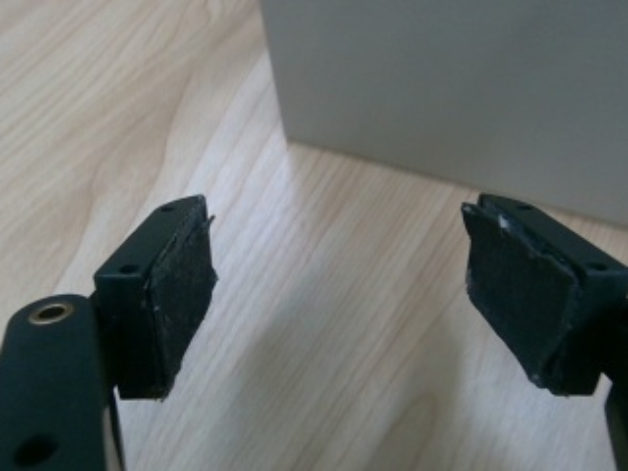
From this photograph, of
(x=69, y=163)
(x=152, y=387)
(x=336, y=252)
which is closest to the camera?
(x=152, y=387)

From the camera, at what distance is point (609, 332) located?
0.074 meters

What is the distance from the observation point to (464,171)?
0.138 metres

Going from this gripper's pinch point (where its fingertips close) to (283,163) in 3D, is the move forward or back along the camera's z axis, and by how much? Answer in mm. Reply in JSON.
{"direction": "forward", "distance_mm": 37}

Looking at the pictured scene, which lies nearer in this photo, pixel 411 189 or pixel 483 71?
pixel 483 71

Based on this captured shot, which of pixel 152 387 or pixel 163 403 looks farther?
pixel 163 403

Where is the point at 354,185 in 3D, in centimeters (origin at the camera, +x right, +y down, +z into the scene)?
(1.4, -1.7, 14.4)

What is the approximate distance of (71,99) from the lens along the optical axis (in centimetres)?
17.3

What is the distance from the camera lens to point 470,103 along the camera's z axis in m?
0.119

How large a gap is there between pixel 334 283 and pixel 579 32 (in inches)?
3.43

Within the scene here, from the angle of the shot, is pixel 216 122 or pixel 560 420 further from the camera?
pixel 216 122

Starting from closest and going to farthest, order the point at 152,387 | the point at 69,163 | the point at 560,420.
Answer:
the point at 152,387 → the point at 560,420 → the point at 69,163

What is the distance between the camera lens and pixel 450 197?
0.140m

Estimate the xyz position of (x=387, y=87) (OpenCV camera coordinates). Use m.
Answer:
(0.022, -0.043, 0.125)

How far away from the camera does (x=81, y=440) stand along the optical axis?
4.8 centimetres

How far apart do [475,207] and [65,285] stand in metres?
0.123

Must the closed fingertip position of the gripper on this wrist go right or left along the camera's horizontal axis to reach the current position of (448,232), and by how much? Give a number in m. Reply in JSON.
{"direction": "right", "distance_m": 0.033}

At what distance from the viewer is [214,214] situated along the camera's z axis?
0.142 m

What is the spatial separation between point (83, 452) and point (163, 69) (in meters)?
0.165

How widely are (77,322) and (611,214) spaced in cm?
14.4

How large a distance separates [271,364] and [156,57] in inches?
5.52

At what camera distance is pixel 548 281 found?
78 mm

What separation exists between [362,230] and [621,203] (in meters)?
0.077

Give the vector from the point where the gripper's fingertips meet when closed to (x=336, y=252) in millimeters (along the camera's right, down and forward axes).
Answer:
(-2, -2, 19)

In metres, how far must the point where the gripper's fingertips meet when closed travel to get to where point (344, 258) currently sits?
0.018

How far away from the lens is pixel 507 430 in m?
0.106

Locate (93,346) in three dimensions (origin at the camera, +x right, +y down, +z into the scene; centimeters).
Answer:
(-3.2, 1.6, 6.2)
